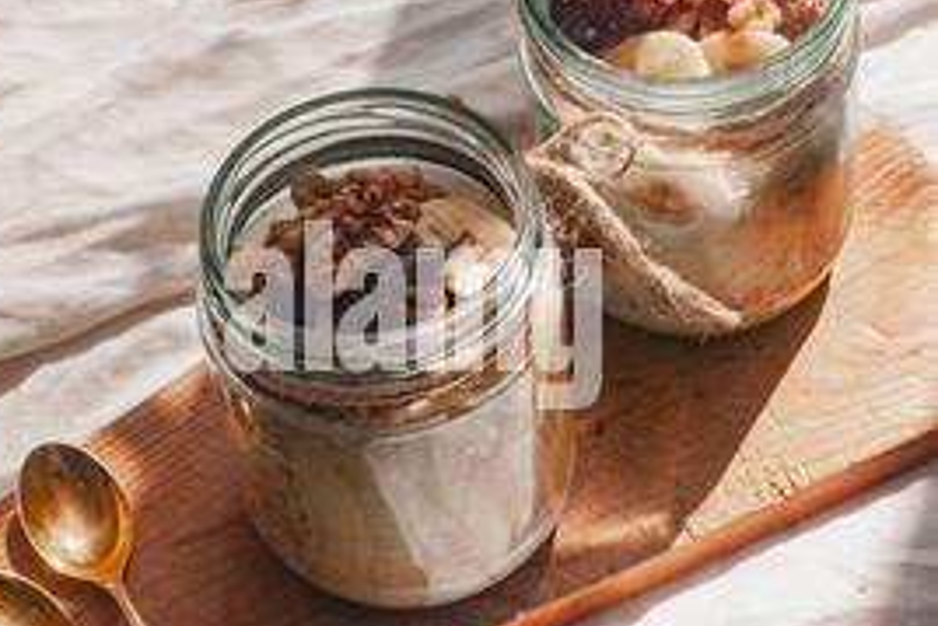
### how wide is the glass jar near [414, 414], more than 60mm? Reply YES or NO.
YES

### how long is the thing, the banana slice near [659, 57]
25mm

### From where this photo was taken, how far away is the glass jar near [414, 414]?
907mm

